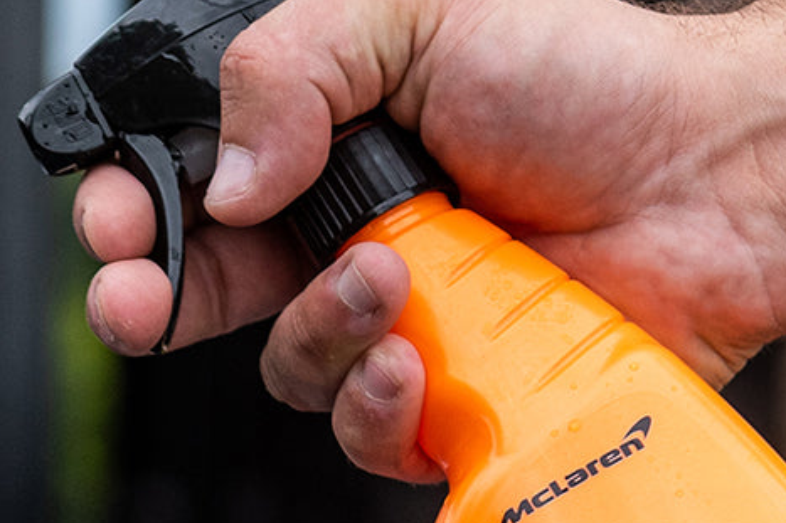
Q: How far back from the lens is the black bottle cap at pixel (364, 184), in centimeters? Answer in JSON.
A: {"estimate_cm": 62.7}
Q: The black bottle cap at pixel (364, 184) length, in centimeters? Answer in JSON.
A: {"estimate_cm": 3.3}
